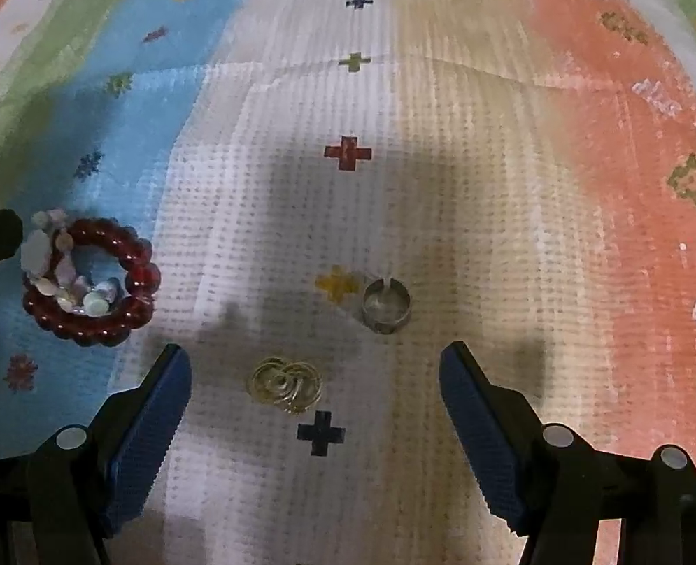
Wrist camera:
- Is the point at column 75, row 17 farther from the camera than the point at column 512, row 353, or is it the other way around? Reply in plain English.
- The farther one is the point at column 75, row 17.
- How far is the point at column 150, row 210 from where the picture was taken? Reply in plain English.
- It's about 178 millimetres away.
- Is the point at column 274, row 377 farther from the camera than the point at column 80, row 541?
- yes
